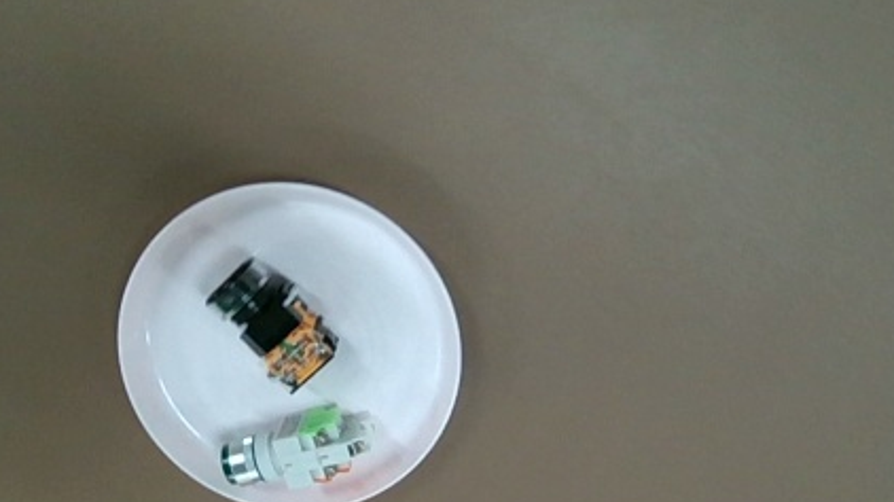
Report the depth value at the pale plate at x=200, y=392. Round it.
That's 18 inches.
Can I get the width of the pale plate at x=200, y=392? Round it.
7 inches
